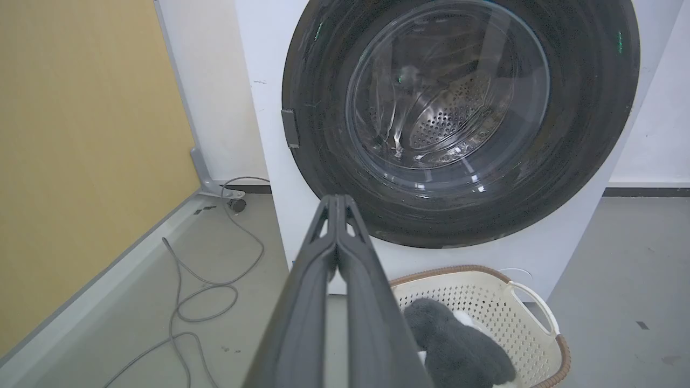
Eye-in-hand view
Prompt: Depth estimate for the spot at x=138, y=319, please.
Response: 67.1 cm

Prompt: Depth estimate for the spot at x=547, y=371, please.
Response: 39.9 cm

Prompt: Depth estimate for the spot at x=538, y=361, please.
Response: 43.1 cm

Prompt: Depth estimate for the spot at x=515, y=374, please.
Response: 42.2 cm

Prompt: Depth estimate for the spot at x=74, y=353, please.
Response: 59.3 cm

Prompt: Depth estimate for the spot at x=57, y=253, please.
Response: 61.6 cm

